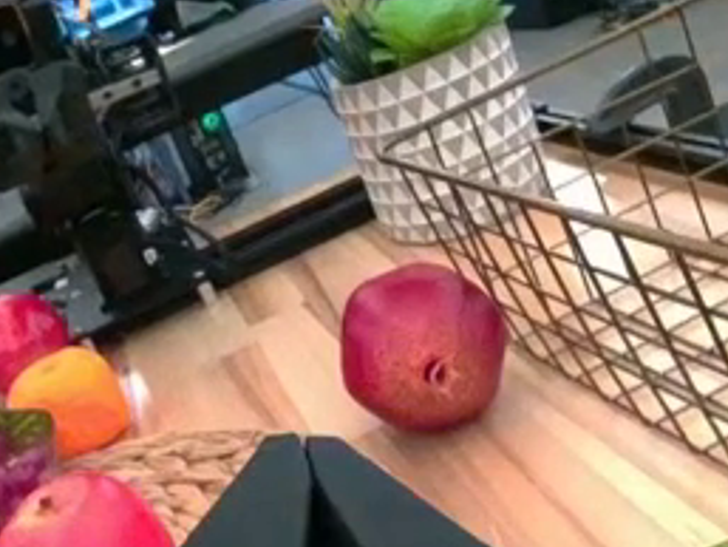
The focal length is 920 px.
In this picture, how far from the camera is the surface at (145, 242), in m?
0.753 m, roughly.
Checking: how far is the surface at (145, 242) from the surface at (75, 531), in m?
About 0.459 m.
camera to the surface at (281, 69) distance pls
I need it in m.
1.077 m.
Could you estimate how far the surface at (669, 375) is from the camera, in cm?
Roughly 43.0 cm from the viewpoint.
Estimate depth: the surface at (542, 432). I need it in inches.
Around 16.7 in.
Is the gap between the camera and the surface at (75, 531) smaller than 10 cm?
No.
